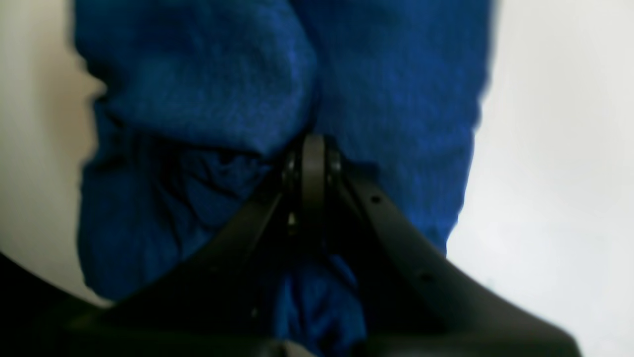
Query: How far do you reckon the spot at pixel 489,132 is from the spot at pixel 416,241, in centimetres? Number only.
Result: 9.3
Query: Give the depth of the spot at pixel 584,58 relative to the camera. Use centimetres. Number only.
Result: 11.6
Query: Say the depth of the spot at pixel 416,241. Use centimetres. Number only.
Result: 6.6
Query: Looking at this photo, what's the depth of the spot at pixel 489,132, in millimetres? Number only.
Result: 129
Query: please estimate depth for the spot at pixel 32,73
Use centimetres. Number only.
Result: 17.9
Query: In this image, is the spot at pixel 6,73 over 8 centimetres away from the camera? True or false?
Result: True
